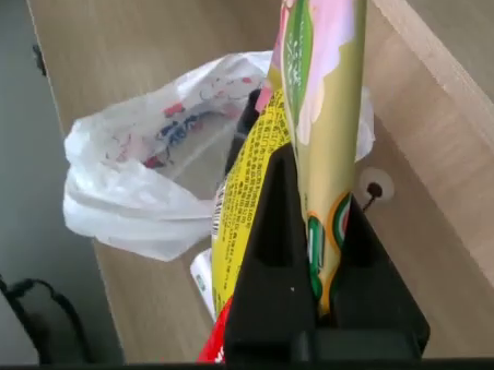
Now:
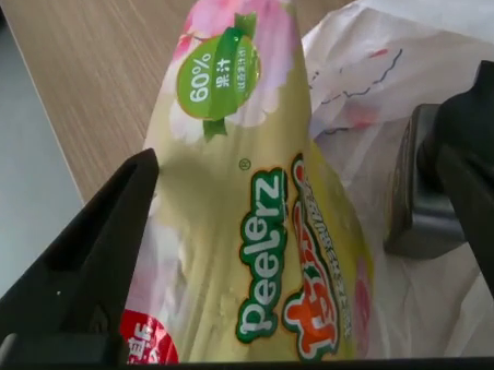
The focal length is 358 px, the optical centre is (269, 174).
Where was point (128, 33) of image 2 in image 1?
[115, 26]
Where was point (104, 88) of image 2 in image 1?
[90, 51]
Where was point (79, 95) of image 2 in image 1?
[72, 48]
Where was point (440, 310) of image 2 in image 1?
hidden
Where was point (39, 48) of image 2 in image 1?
[49, 11]
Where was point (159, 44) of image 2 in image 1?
[134, 40]
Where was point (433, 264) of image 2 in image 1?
hidden
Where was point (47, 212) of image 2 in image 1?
out of view
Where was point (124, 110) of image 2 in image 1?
[101, 67]
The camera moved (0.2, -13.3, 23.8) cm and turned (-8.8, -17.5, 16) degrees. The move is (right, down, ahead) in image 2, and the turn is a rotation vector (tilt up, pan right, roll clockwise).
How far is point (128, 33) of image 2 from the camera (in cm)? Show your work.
Match in image 1: (115, 26)
Lens distortion: small
With the camera's turn undone = (115, 26) rotated by (8.8, 17.5, -16) degrees = (186, 9)
Parallax in x = 186 - 128 = 58 px
Pixels from centre = 186 - 269 = -83 px
Depth = (focal length * move right - pixels from centre * move ahead) / parallax = (358 * 0.2 - (-83) * 23.8) / 58 = (71.6 - (-1975.4)) / 58 = 2047 / 58 = 35.3 cm
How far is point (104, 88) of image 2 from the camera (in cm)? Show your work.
Match in image 1: (90, 51)
Lens distortion: small
With the camera's turn undone = (90, 51) rotated by (8.8, 17.5, -16) degrees = (173, 42)
Parallax in x = 173 - 104 = 69 px
Pixels from centre = 173 - 269 = -96 px
Depth = (focal length * move right - pixels from centre * move ahead) / parallax = (358 * 0.2 - (-96) * 23.8) / 69 = (71.6 - (-2284.8)) / 69 = 2356.4 / 69 = 34.2 cm
